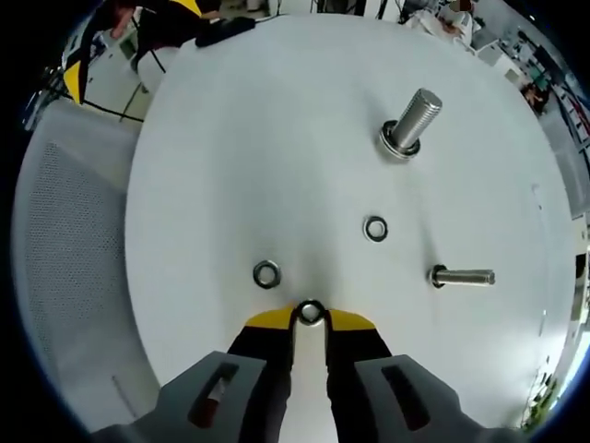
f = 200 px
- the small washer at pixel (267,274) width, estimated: 2 cm
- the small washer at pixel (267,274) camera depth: 13 cm
